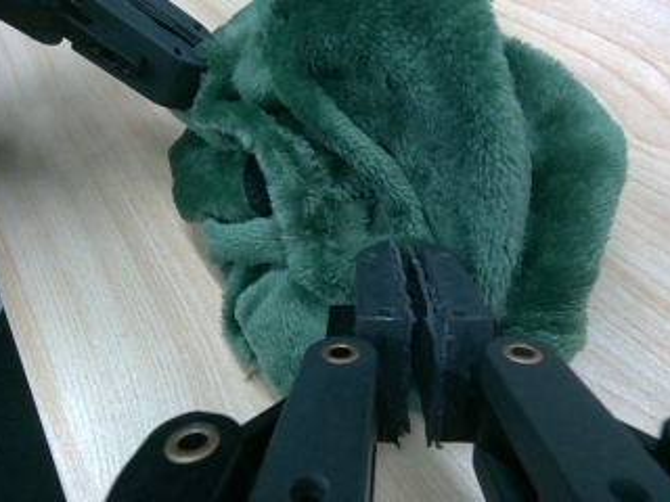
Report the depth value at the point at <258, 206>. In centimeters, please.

About 13.4 cm.

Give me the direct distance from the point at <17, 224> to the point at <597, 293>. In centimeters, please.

About 23.7 cm.

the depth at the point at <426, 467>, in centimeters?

About 12.3 cm.

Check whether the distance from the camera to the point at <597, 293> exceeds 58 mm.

Yes.

